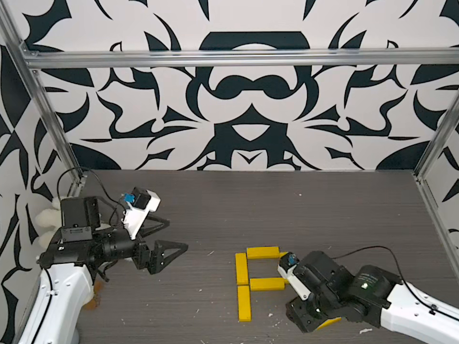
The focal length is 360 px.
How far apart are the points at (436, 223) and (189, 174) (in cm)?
82.0
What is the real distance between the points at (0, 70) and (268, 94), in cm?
69.0
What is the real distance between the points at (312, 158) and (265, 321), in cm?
58.3
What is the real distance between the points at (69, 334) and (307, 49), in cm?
84.2
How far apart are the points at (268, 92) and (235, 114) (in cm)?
11.8
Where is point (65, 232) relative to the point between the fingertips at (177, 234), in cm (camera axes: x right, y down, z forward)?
-17.1, -1.4, -13.9
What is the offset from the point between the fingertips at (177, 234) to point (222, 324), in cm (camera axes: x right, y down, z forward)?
9.0, 23.3, 14.6
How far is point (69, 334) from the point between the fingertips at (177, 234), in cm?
30.9
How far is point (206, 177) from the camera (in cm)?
124.8
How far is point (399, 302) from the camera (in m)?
0.52
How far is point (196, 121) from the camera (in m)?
1.13
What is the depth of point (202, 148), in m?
1.19
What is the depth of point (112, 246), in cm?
66.8
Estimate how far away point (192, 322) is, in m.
0.91
